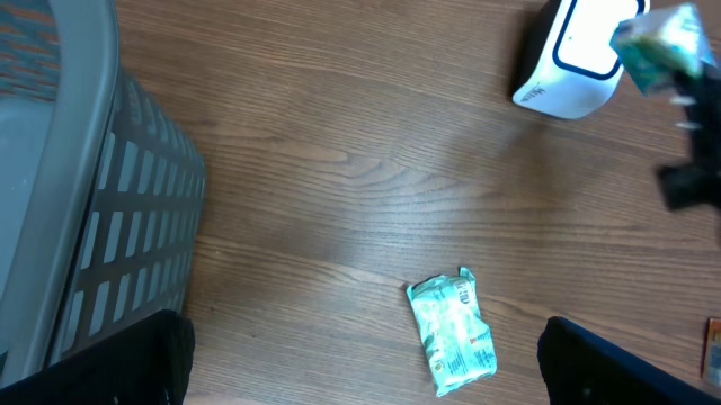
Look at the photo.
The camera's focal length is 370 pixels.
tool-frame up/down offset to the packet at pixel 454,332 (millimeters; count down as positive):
219
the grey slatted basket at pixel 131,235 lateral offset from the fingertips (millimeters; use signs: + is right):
-130
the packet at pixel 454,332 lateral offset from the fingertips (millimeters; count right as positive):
97
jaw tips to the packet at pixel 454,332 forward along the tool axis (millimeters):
215
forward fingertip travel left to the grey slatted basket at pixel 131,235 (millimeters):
105
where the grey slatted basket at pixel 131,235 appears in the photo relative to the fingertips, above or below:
above
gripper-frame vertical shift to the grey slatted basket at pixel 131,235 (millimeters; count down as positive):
34
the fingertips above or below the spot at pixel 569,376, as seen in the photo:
above
